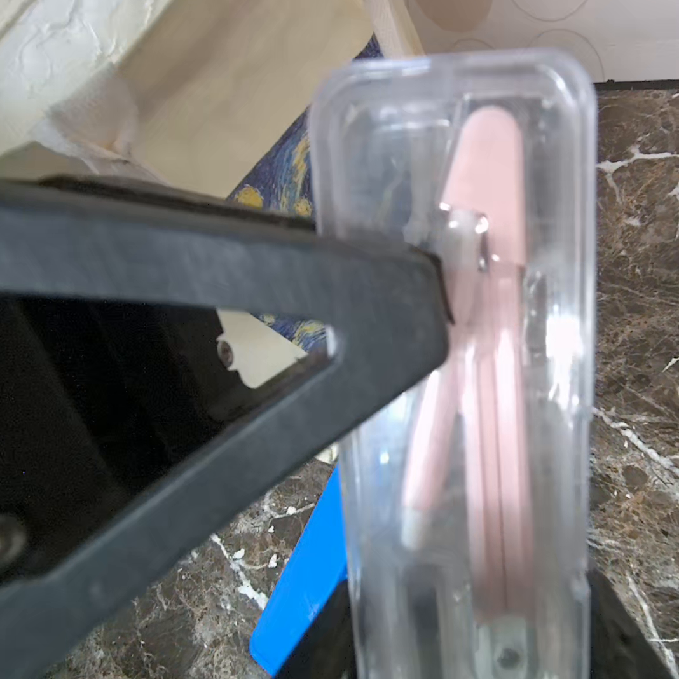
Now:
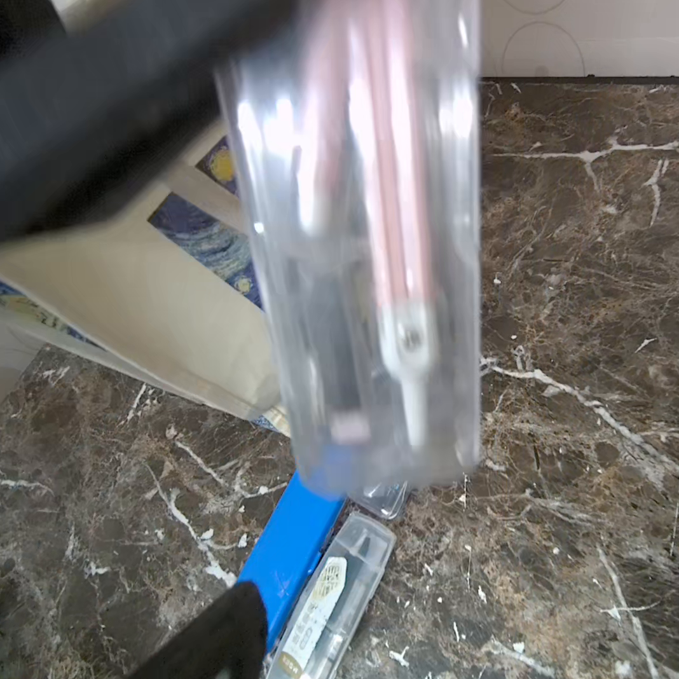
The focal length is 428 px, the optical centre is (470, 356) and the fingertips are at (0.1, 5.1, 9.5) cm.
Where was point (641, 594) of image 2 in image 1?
[674, 625]
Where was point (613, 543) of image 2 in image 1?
[643, 572]
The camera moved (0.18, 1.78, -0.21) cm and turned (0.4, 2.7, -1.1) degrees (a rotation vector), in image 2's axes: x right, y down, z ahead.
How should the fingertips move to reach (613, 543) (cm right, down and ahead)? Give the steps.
In image 1: (643, 572)
Lens distortion: small, but non-square pixels can throw off triangulation
Depth by eye ~ 27.4 cm
Right of the camera ~ 9.2 cm
Down from the camera ~ 11.2 cm
From the fingertips = (right, down, depth) - fingertips = (9.2, 11.2, 27.4) - (0.1, 5.1, 9.5) = (9.1, 6.1, 17.9) cm
Is that point where the fingertips would close? no
